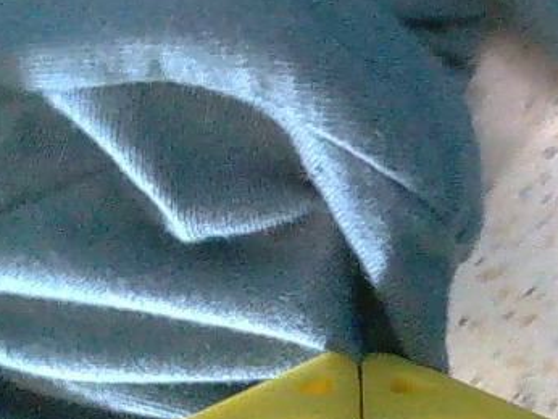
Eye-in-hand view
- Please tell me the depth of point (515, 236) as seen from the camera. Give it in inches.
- 5.1 in.
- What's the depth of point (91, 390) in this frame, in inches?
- 4.5 in.
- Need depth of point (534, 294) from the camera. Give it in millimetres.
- 128 mm.
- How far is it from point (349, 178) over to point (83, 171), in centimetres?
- 5.2 cm.
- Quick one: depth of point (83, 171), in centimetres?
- 11.6 cm.
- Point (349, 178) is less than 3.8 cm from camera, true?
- No.
